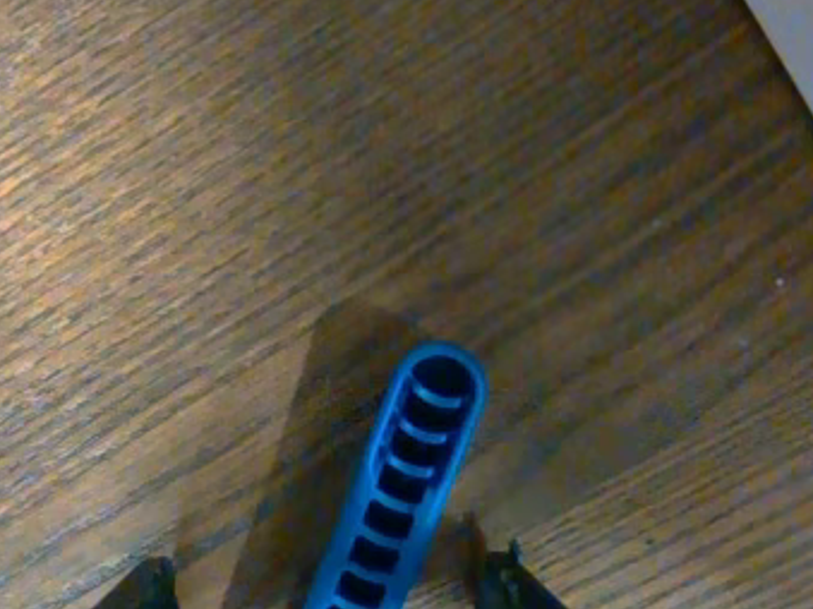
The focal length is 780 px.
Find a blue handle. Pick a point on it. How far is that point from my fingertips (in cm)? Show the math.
Where the fingertips would meet: at (325, 598), depth ~ 9.5 cm
Blue handle: at (435, 401), depth ~ 9.3 cm
Forward = object depth - fingertip depth = 9.3 - 9.5 = -0.2 cm
Right of the fingertips ~ 1.3 cm
Down from the fingertips ~ -2.4 cm
Straight-line distance = sqrt(forward**2 + right**2 + down**2) = sqrt((-0.2)**2 + 1.3**2 + (-2.4)**2) = 2.7 cm
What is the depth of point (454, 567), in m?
0.100
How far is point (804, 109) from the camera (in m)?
0.096
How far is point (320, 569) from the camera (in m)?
0.096
